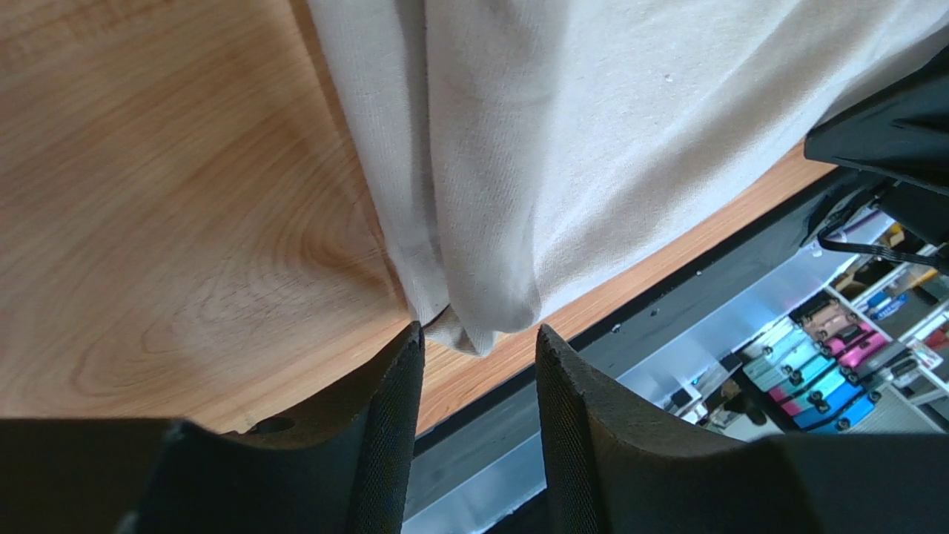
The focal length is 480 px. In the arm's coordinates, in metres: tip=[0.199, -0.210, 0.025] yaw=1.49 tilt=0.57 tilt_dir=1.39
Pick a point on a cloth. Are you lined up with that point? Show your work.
Cloth: at (565, 123)
Where the gripper would land: (470, 320)
Error right in the image: about 0.036 m
Error up in the image: about 0.054 m
Image right, in the arm's axes = (cos(yaw), sin(yaw)) = (cos(1.49), sin(1.49)) = (0.081, 0.997)
Image up, in the arm's axes = (-sin(yaw), cos(yaw)) = (-0.997, 0.081)
Move = error right * image right + error up * image up = 0.036 * (0.081, 0.997) + 0.054 * (-0.997, 0.081) = (-0.051, 0.040) m
Goal = tip + move = (0.199, -0.210) + (-0.051, 0.040) = (0.148, -0.170) m
Distance to move = sqrt((-0.051)^2 + 0.040^2) = 0.065 m
Lined up (within 0.02 m)? 0.065 >= 0.02, so no
